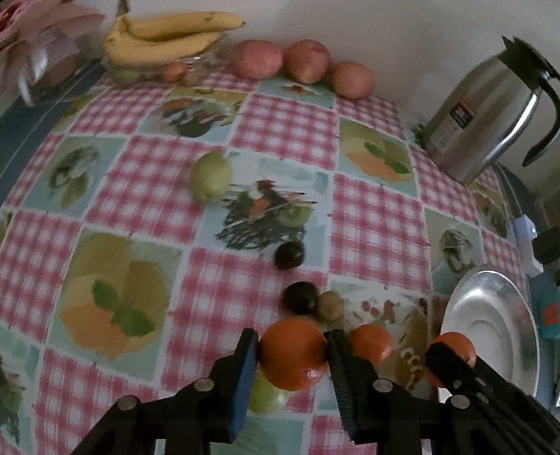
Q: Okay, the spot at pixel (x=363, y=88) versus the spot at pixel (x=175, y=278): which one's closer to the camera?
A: the spot at pixel (x=175, y=278)
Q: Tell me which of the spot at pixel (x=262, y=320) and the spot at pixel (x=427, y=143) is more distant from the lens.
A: the spot at pixel (x=427, y=143)
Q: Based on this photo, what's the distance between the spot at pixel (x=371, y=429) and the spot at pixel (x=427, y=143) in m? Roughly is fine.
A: around 0.43 m
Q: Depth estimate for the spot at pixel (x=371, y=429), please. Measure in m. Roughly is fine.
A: around 0.05 m
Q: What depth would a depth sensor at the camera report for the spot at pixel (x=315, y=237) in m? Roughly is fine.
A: around 0.25 m
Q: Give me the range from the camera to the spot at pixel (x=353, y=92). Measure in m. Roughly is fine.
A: around 0.37 m
